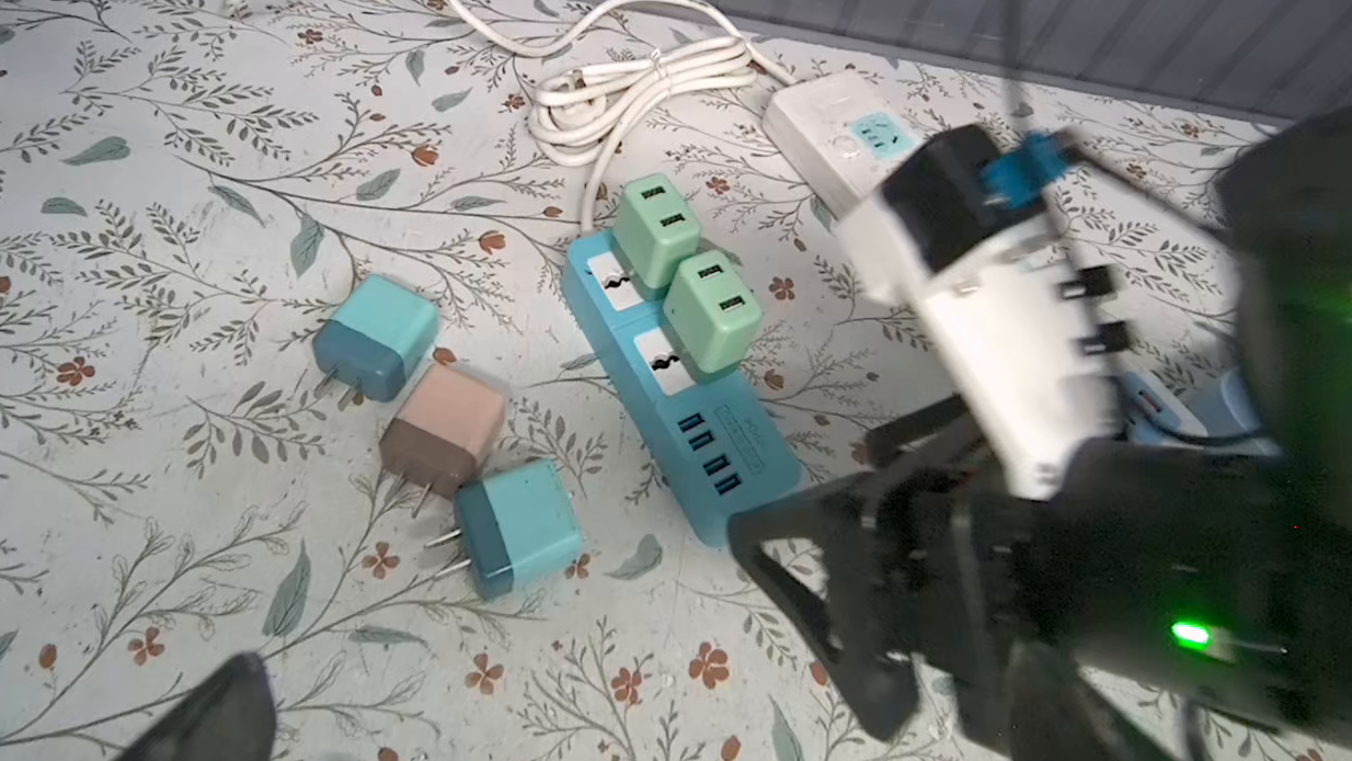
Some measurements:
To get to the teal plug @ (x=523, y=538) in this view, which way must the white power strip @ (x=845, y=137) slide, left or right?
Left.
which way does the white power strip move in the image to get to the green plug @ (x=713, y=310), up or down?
Down.
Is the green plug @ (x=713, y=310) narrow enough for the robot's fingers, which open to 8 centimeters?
Yes.
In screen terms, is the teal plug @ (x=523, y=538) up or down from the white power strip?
Down.
